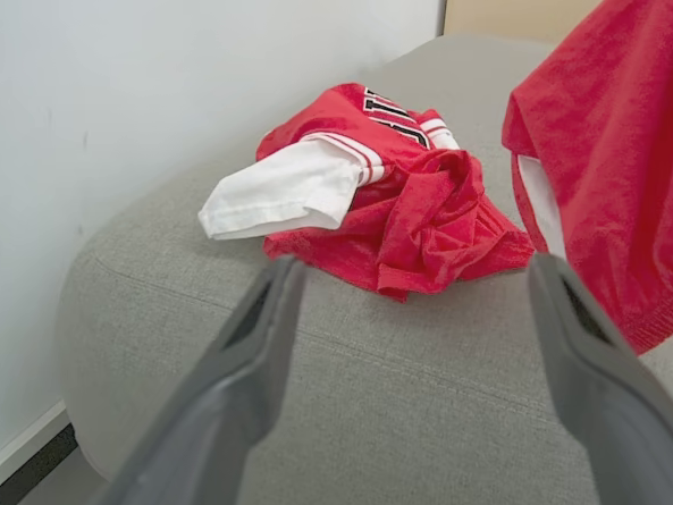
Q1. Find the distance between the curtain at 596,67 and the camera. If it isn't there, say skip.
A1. skip

